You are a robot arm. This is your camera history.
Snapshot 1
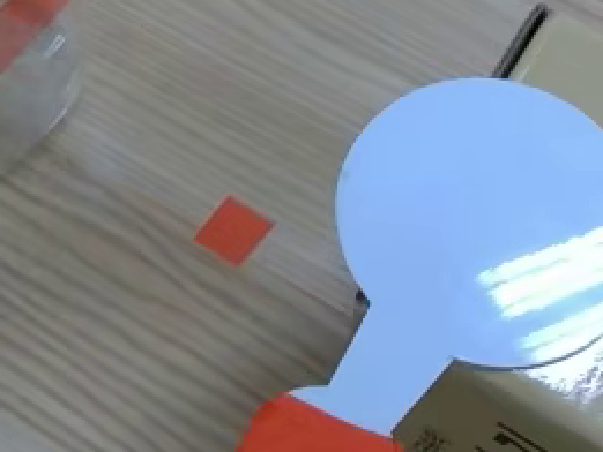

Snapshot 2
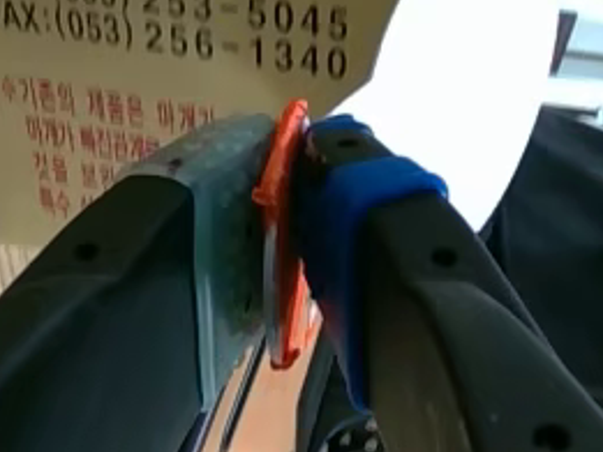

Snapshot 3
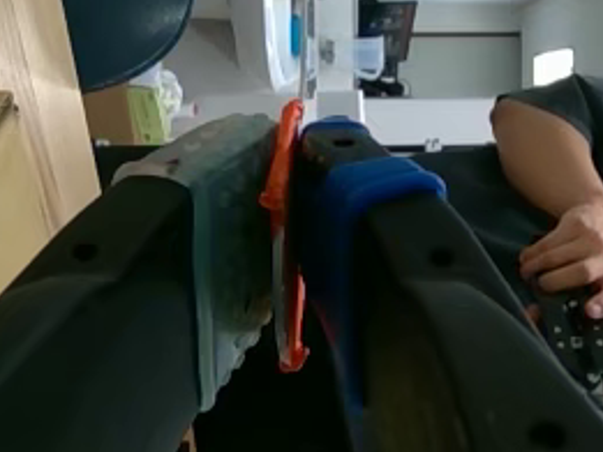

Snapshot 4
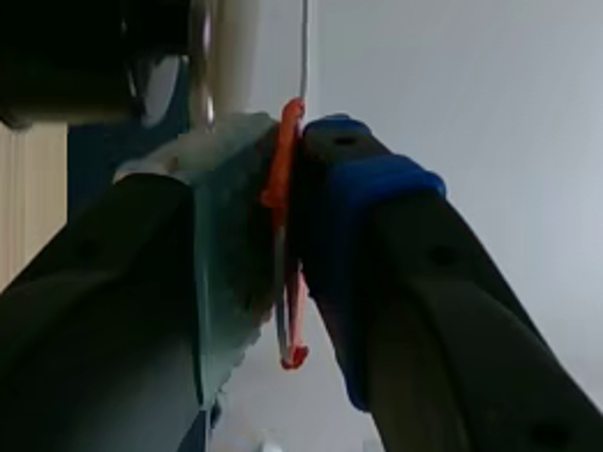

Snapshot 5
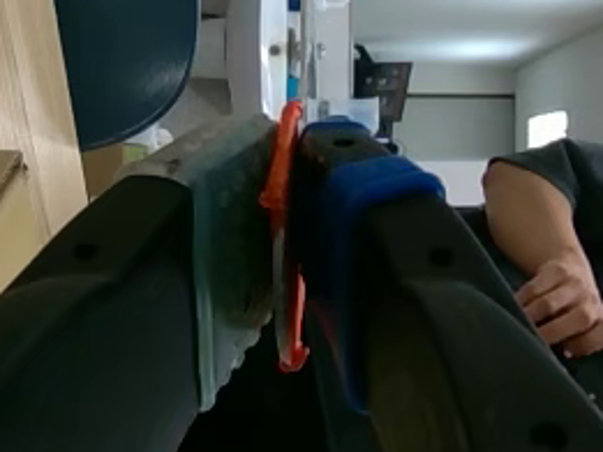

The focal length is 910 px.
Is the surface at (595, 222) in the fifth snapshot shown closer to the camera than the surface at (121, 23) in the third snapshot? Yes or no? No.
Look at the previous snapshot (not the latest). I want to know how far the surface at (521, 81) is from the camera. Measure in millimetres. Approx. 1643 millimetres.
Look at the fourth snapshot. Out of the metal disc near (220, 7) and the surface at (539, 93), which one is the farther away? The surface at (539, 93).
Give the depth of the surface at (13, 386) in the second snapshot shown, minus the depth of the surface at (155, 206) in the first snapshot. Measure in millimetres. -243 millimetres.
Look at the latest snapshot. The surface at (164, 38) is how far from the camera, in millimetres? Approx. 617 millimetres.
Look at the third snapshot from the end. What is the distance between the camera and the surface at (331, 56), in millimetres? Approx. 2856 millimetres.
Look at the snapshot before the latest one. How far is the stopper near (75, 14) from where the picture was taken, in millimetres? Approx. 143 millimetres.
